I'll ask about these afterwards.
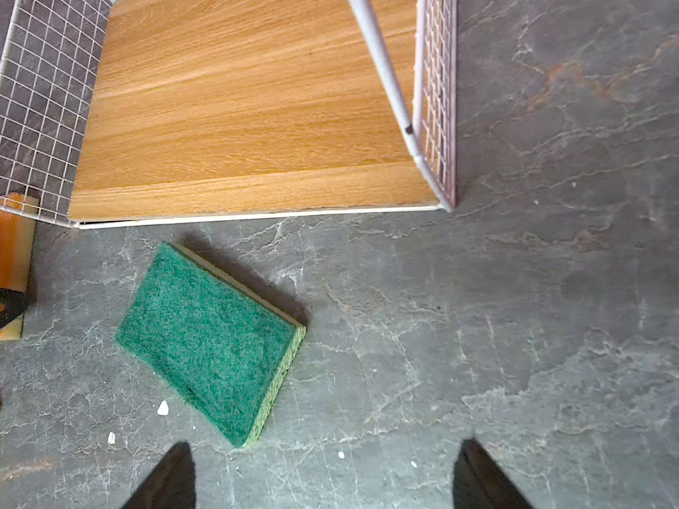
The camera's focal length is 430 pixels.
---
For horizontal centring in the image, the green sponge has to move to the right.
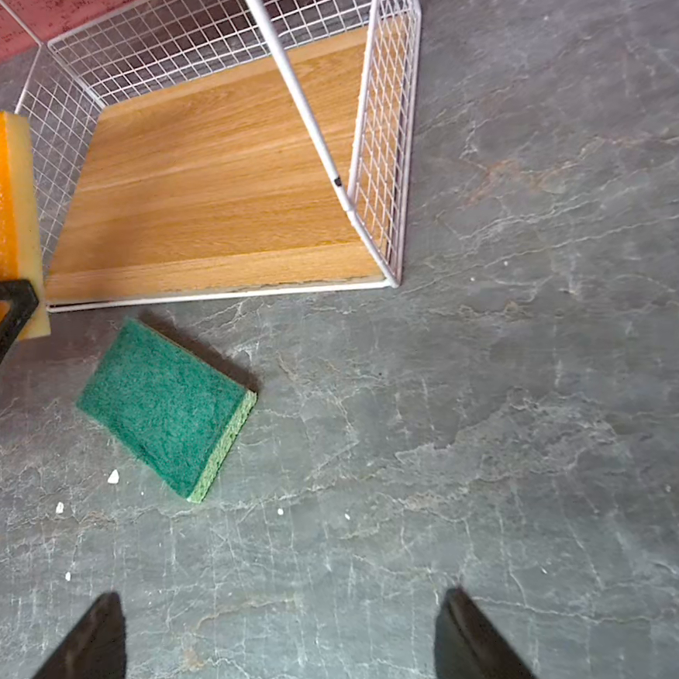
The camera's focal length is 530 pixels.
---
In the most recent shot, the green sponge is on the left.
